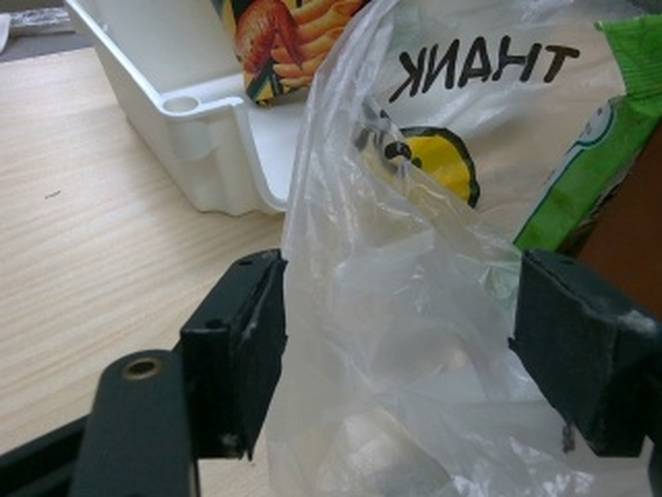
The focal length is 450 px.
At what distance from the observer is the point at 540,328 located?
0.087 meters

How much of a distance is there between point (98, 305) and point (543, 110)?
27.9 cm

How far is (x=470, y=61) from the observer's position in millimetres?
255

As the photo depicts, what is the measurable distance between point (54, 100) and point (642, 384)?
41.5 centimetres

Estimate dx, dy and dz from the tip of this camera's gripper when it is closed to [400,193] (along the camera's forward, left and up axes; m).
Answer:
(0.061, -0.009, 0.029)

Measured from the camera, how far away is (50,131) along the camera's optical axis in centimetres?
33.1

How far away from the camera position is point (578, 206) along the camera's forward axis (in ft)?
0.475

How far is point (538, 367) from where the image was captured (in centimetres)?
8.8

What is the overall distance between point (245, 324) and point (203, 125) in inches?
6.09

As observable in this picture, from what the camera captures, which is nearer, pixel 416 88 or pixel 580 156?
pixel 580 156

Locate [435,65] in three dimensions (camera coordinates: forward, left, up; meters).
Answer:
(0.245, -0.058, 0.102)

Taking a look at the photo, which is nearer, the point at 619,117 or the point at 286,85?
the point at 619,117

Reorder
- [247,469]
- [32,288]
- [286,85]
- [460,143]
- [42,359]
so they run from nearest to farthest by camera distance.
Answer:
[247,469]
[42,359]
[32,288]
[460,143]
[286,85]

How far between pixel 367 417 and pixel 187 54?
1.032 ft

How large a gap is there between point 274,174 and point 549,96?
0.181 m

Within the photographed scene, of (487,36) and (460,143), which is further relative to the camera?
(460,143)

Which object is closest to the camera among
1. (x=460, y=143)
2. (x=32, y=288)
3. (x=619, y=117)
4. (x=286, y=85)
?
(x=619, y=117)

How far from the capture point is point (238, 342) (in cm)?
7.3

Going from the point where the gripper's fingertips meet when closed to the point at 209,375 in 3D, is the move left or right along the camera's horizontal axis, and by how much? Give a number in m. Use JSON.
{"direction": "left", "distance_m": 0.037}

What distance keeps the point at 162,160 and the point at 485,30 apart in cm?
20.7

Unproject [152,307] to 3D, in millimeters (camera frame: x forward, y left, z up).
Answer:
(227, 87, -29)

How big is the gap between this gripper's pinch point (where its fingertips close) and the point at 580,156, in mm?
77

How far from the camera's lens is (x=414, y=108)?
10.00 inches

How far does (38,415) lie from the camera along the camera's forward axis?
189 millimetres

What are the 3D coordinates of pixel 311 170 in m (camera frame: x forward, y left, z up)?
(0.175, 0.007, 0.030)

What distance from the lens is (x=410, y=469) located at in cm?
17.0

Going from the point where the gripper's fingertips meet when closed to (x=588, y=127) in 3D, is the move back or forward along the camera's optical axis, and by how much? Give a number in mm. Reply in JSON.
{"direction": "forward", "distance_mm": 23}
